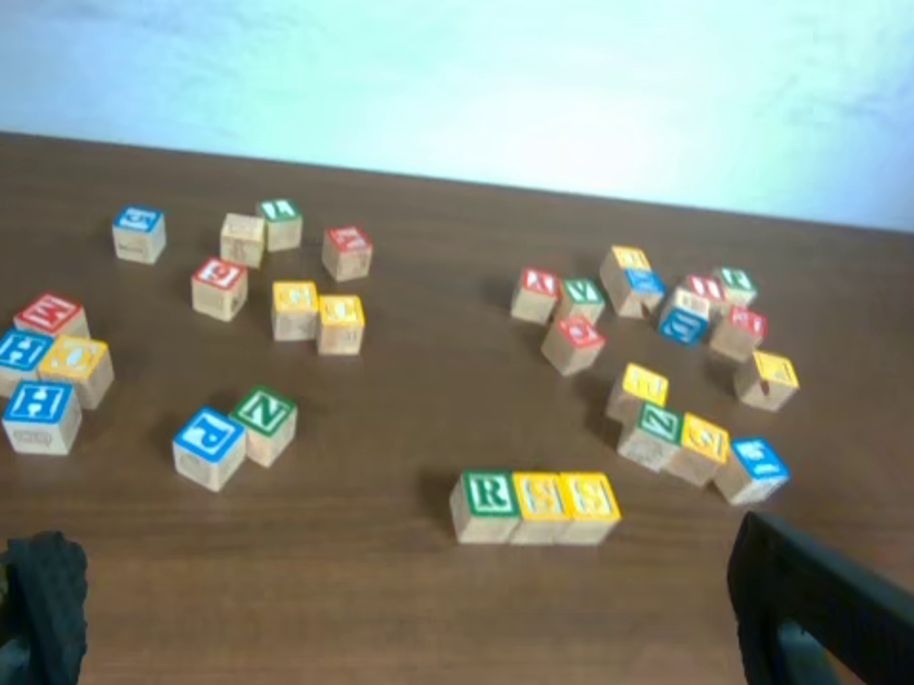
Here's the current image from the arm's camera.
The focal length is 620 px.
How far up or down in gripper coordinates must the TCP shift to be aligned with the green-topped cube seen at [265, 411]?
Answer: Move the gripper 12.5 centimetres down.
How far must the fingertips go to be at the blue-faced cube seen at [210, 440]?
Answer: Something like 27.0 centimetres.
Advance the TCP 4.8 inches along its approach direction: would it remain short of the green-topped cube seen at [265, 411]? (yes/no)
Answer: yes
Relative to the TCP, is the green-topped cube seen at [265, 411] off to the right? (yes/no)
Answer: no
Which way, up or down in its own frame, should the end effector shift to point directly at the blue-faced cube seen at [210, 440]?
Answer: Move the gripper down.
